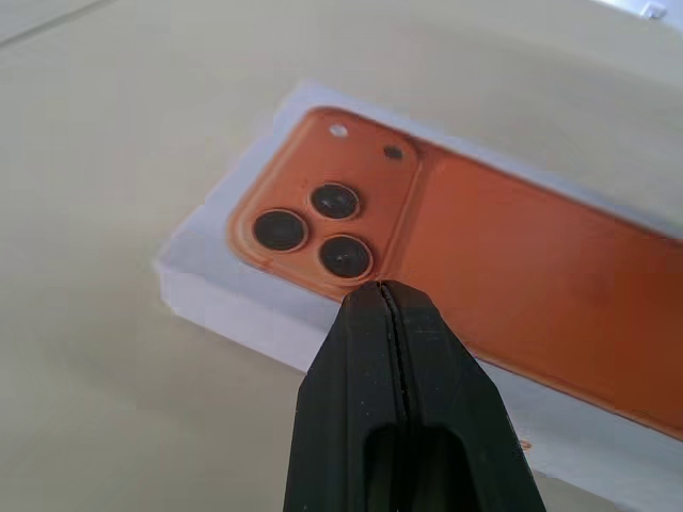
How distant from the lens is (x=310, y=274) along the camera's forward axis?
0.105 metres

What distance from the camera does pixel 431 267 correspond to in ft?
0.373

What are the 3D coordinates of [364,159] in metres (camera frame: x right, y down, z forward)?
(0.007, -0.030, 0.129)

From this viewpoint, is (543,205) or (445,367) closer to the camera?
(445,367)

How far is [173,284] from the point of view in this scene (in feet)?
0.364

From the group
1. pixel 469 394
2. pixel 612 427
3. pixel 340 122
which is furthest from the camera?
pixel 340 122

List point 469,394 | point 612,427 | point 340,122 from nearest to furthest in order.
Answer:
point 469,394
point 612,427
point 340,122

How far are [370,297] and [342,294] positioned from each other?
0.69 inches

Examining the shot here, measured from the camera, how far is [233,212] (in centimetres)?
11.2

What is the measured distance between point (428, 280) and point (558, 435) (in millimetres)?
47

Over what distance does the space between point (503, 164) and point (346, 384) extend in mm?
105

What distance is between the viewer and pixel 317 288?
10.3 centimetres

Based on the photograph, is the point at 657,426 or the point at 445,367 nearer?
the point at 445,367

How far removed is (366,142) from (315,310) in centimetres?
6.0

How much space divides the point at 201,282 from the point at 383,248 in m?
0.048

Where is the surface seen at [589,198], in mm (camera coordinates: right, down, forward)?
(81, -19, 136)

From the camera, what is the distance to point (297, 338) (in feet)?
0.350

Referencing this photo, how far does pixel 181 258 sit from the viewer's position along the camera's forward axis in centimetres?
10.6

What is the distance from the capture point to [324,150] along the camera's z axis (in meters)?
0.129

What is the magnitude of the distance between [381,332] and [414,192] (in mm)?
66

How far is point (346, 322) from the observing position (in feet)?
0.248

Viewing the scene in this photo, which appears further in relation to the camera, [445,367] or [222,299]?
[222,299]

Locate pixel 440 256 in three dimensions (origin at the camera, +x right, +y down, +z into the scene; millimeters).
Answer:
(27, 0, 116)
